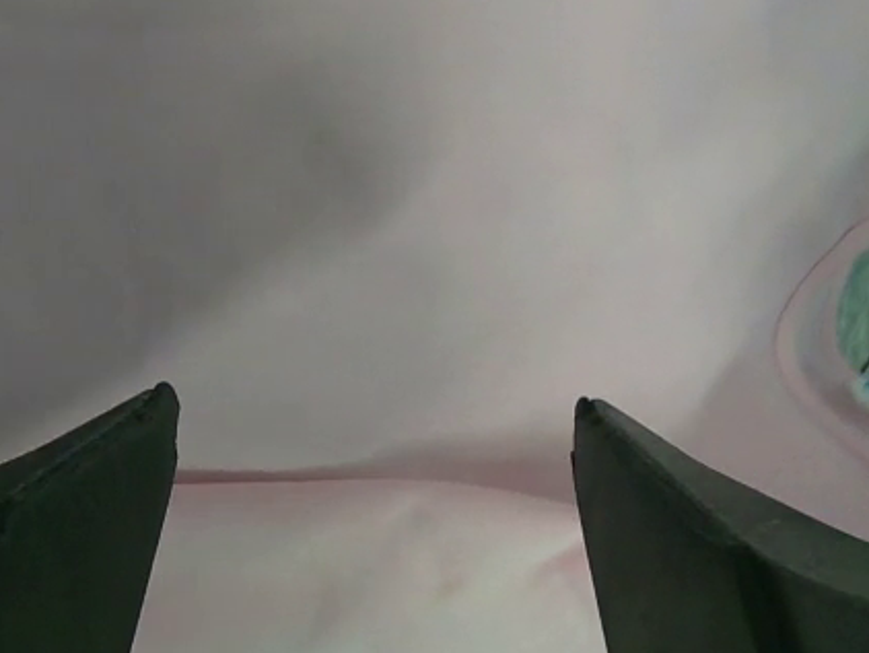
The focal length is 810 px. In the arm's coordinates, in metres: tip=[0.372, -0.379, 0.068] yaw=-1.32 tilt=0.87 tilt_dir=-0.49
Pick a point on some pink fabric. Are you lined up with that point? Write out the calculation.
Pink fabric: at (388, 134)
Spot straight below the gripper: (258, 351)
Error right in the picture ≈ 0.035 m
Error up in the picture ≈ 0.047 m
Picture right, in the arm's axes = (cos(yaw), sin(yaw)) = (cos(-1.32), sin(-1.32)) = (0.248, -0.969)
Picture up, in the arm's axes = (-sin(yaw), cos(yaw)) = (0.969, 0.248)
Move = error right · picture right + error up · picture up = 0.035 · (0.248, -0.969) + 0.047 · (0.969, 0.248) = (0.054, -0.022) m
Target = tip + move = (0.372, -0.379) + (0.054, -0.022) = (0.426, -0.401) m
Length of the move = √(0.054² + (-0.022)²) = 0.058 m
Lined up (within 0.02 m)? 0.058 ≥ 0.02, so no
